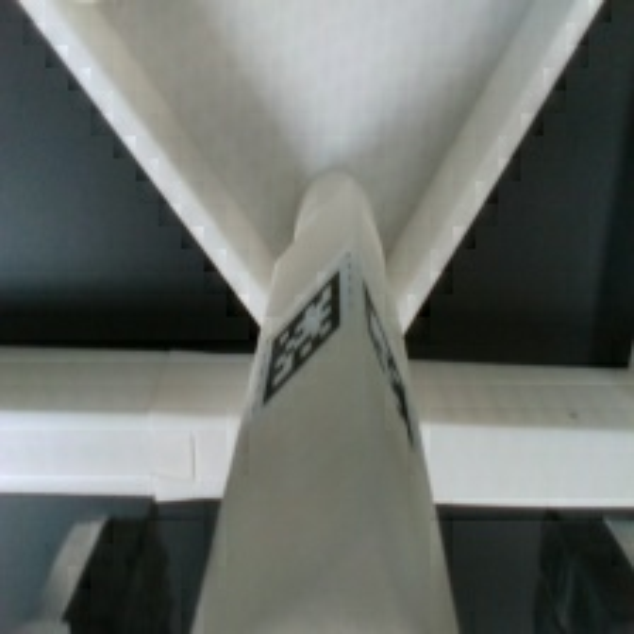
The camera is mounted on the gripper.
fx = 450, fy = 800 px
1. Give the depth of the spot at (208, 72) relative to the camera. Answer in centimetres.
16.3 centimetres
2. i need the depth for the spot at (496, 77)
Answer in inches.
6.5 inches
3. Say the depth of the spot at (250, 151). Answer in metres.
0.170 metres
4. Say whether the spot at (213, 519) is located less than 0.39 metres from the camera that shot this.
yes
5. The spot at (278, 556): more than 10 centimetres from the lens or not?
no
